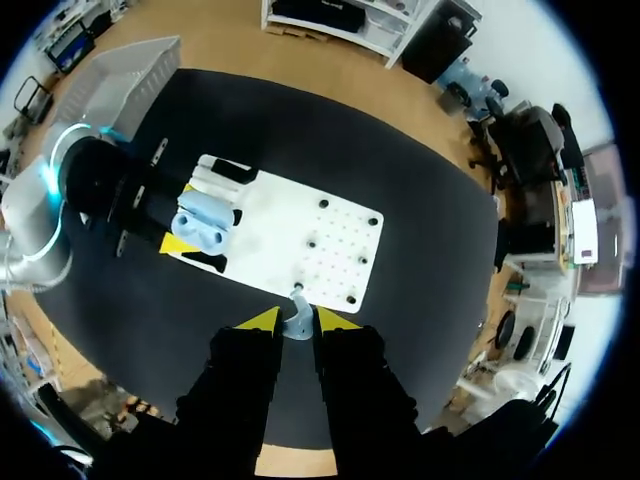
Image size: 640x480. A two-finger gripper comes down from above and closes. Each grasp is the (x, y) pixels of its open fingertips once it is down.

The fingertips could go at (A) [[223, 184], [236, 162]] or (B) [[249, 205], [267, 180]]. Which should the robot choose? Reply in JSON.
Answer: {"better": "A", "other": "slips"}

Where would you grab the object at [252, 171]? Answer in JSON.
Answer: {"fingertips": [[230, 188], [241, 162]]}

